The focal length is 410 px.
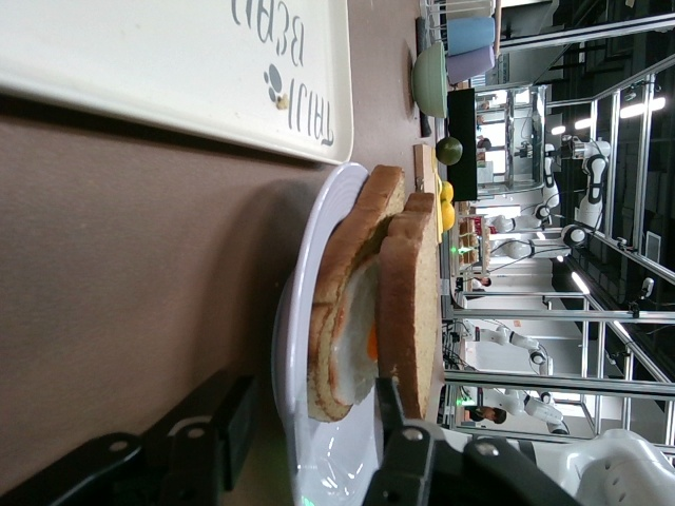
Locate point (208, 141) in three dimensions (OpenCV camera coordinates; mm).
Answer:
(-51, -45, 158)

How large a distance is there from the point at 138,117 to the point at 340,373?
158 millimetres

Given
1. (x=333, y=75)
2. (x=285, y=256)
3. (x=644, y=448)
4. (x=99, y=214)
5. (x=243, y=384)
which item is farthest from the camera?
(x=644, y=448)

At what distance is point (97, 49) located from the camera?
108 millimetres

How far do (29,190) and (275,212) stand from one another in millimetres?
126

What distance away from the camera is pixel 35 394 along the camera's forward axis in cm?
9.3

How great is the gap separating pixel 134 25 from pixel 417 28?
33.99 inches

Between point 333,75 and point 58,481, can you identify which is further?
point 333,75

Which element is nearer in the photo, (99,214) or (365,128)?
(99,214)

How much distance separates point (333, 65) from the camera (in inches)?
11.82

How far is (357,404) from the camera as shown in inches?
9.71

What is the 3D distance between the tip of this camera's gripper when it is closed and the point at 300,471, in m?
0.022

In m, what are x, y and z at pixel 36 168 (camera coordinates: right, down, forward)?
(-0.071, -0.021, 0.095)

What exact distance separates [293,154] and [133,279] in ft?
0.363

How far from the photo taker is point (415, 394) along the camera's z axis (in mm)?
198

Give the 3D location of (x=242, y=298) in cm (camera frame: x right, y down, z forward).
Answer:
(-4.3, 1.8, 17.9)

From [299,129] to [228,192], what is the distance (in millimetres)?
85

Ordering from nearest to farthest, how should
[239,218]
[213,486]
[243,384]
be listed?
[213,486], [243,384], [239,218]

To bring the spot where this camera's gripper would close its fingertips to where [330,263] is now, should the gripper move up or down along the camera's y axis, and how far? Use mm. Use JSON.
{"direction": "up", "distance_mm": 59}

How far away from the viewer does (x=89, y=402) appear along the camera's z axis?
0.349 ft

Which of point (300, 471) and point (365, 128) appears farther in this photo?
point (365, 128)

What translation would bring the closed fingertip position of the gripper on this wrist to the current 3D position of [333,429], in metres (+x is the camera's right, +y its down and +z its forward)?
(0.006, 0.047, 0.095)

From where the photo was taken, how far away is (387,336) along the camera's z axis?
19.5 cm

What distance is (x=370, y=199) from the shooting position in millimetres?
242

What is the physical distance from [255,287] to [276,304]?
2.4 cm

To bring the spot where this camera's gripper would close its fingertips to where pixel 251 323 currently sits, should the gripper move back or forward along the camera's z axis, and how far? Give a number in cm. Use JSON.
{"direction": "forward", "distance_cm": 2.3}

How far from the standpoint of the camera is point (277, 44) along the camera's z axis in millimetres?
213
